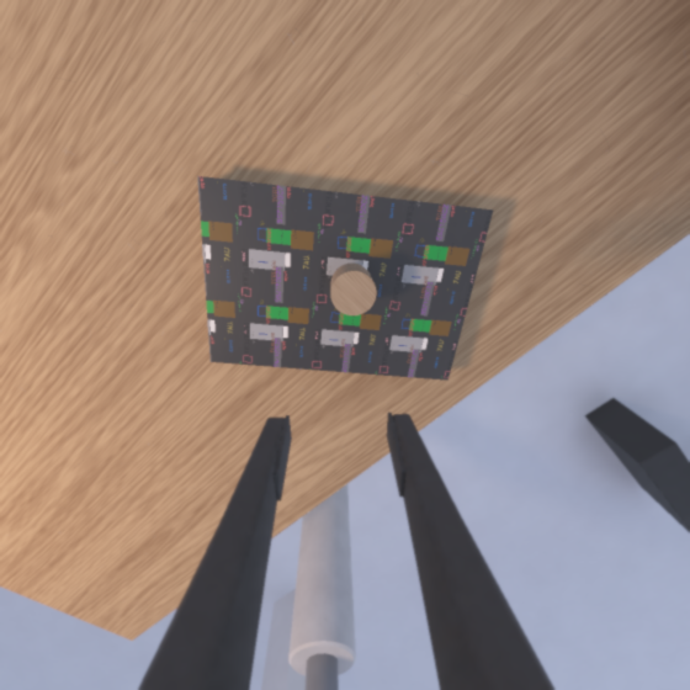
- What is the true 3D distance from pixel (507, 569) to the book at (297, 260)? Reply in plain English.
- From pixel (507, 569) to the book at (297, 260) it is 2.283 m.
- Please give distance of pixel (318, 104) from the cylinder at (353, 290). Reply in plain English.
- The distance of pixel (318, 104) from the cylinder at (353, 290) is about 0.117 m.
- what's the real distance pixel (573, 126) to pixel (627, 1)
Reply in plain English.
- Measured in 3D, the distance from pixel (573, 126) to pixel (627, 1) is 0.062 m.
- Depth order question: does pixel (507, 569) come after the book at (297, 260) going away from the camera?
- Yes
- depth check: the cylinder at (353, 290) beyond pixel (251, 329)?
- No
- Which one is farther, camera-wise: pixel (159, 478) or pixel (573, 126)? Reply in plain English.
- Of the pair pixel (159, 478) and pixel (573, 126), the one farther out is pixel (159, 478).
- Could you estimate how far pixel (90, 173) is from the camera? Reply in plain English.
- The depth of pixel (90, 173) is 0.216 m.
